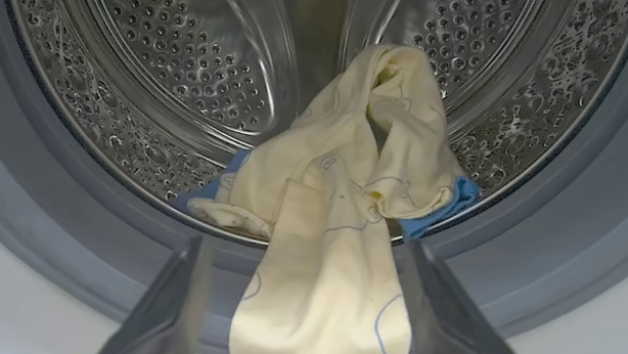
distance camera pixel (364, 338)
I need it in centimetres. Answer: 23.5 cm
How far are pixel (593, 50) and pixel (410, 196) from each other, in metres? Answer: 0.235 m
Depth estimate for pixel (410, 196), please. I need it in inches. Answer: 11.6 in
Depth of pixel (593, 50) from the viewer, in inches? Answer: 16.2 in
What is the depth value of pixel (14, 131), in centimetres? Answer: 20.8 cm
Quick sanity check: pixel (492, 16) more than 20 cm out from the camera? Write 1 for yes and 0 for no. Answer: 1
